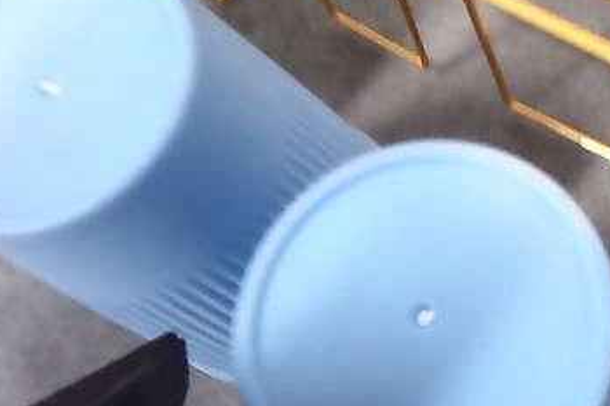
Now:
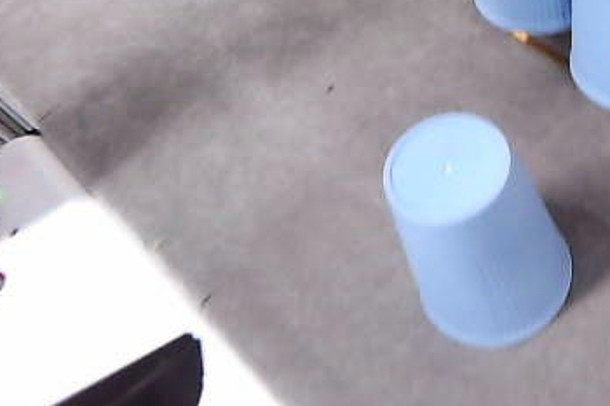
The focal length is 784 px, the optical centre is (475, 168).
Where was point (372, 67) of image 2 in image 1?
out of view
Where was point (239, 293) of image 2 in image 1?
out of view
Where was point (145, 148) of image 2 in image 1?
out of view
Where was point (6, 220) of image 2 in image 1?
out of view
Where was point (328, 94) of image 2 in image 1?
out of view
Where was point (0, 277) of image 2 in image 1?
out of view
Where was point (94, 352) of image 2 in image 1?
out of view
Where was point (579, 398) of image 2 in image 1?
out of view
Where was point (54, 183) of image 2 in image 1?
out of view
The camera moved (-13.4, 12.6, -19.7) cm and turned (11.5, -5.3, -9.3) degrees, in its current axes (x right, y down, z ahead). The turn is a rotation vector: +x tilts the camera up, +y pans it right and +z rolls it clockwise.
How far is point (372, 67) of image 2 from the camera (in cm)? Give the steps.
Match in image 1: out of view, so can't triangulate
Estimated depth ≈ 52.3 cm
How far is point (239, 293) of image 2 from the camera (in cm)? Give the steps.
Match in image 1: out of view, so can't triangulate
Estimated depth ≈ 44.8 cm
